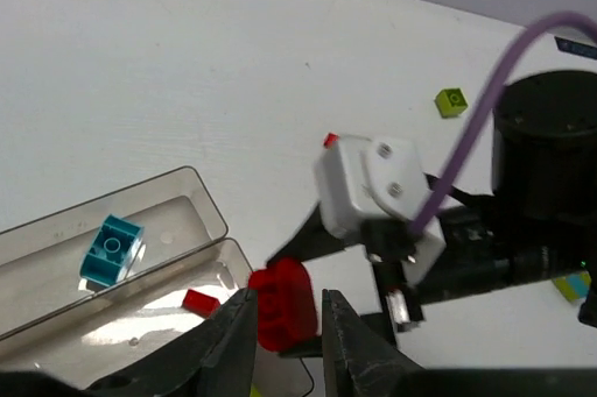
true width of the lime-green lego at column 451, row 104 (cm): 4
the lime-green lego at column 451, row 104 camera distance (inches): 25
